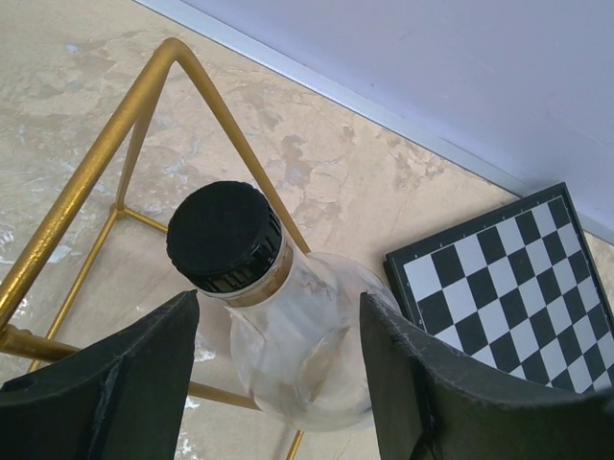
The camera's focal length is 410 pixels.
How far away does the point at column 160, row 157 sit from the point where this was shot? Tell me briefly.
=> 31.2 centimetres or so.
Camera distance of the point at column 364, row 125? Answer in a sentence.
=> It's roughly 41.3 centimetres from the lens.
Please tell me the depth of the point at column 502, row 94 as seen from the camera. Tell me briefly.
=> Maybe 39.6 centimetres.
depth from camera for the point at column 297, row 149
Tell me briefly.
=> 37.2 centimetres or so.
How far is the point at column 436, row 88 from where the picture was taken? Tell me briefly.
=> Roughly 40.5 centimetres.
Can you tell how far the point at column 455, row 240 is from the camera? Tell me briefly.
=> 41.6 centimetres from the camera.
Give me the range from the camera to the point at column 419, row 51. Tell me briefly.
=> Maybe 36.4 centimetres.
